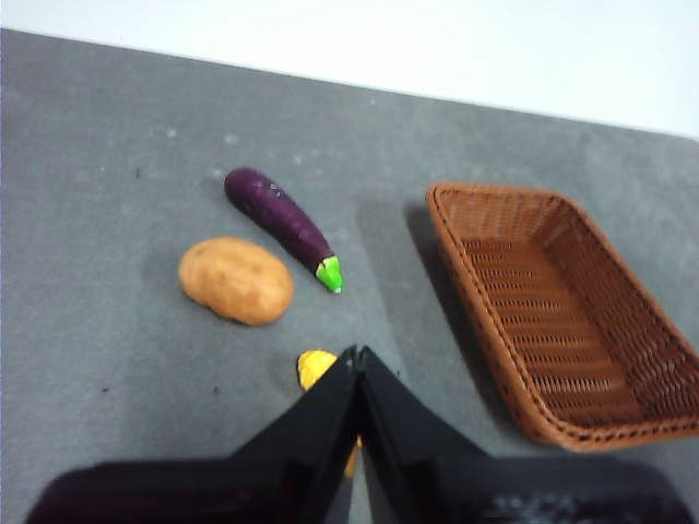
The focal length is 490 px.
Operator: The basket near (595,371) or the potato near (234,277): which is farther from the fingertips of the gripper?
Robot: basket
Operator: Which side of the gripper jaws is the eggplant on in the image, right or left?
Robot: left
Operator: I need the image direction: is the eggplant up or down from the potato in this shot?
Robot: up
